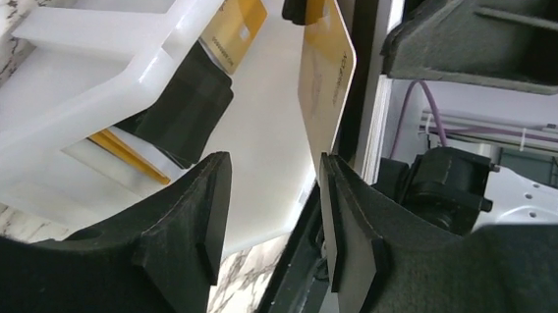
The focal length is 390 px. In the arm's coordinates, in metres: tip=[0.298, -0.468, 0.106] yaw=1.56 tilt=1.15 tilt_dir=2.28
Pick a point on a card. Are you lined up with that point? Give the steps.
Card: pixel (329, 59)
Where the gripper would land if it went straight down: (157, 137)
Gap right in the image ~ 0.006 m
Gap up in the image ~ 0.040 m
Image right, in the arm's axes = (cos(yaw), sin(yaw)) = (cos(1.56), sin(1.56)) = (0.011, 1.000)
Image up, in the arm's axes = (-sin(yaw), cos(yaw)) = (-1.000, 0.011)
Move = gap right * image right + gap up * image up = 0.006 * (0.011, 1.000) + 0.040 * (-1.000, 0.011) = (-0.040, 0.006) m
New position = tip + move = (0.298, -0.468) + (-0.040, 0.006) = (0.258, -0.462) m
Length of the move = sqrt((-0.040)**2 + 0.006**2) = 0.040 m
Lined up (within 0.02 m)? 0.040 >= 0.02, so no
